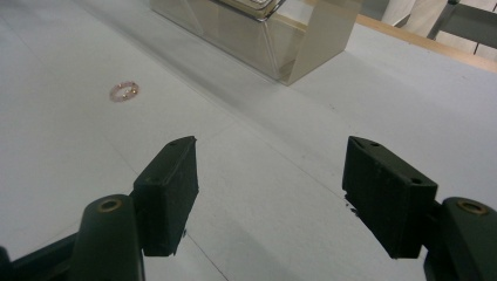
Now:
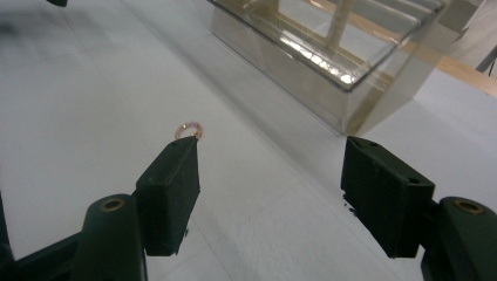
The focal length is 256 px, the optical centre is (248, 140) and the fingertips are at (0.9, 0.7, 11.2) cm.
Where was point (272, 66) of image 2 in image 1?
[208, 29]
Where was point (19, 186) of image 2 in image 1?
out of view
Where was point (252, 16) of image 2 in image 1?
out of view
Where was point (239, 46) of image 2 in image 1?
[177, 16]
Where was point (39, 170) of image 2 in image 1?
out of view
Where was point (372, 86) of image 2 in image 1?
[294, 27]
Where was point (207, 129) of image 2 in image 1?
[144, 87]
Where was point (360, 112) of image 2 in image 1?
[290, 59]
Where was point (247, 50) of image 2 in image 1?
[185, 19]
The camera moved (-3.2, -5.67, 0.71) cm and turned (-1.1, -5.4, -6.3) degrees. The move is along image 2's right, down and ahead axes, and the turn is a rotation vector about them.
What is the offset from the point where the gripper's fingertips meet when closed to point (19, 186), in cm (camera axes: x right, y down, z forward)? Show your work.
In image 1: out of view, so can't triangulate
Depth by eye ≈ 19.9 cm
Right of the camera ≈ -18.0 cm
Down from the camera ≈ 3.7 cm
From the fingertips = (right, down, depth) − fingertips = (-18.0, 3.7, 19.9) − (0.9, 0.7, 11.2) = (-18.9, 3.0, 8.7) cm
If I closed now, would that point be between the fingertips? no
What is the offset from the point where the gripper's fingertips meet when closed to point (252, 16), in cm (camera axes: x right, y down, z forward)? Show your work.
In image 1: out of view, so can't triangulate
Depth by eye ≈ 24.8 cm
Right of the camera = (x − centre x) × depth / focal length = (252 − 248) × 24.8 / 256 = 0.4 cm
Down from the camera = (y − centre y) × depth / focal length = (16 − 140) × 24.8 / 256 = -12.0 cm
From the fingertips = (right, down, depth) − fingertips = (0.4, -12.0, 24.8) − (0.9, 0.7, 11.2) = (-0.5, -12.7, 13.6) cm
If I closed now, would that point be between the fingertips? no
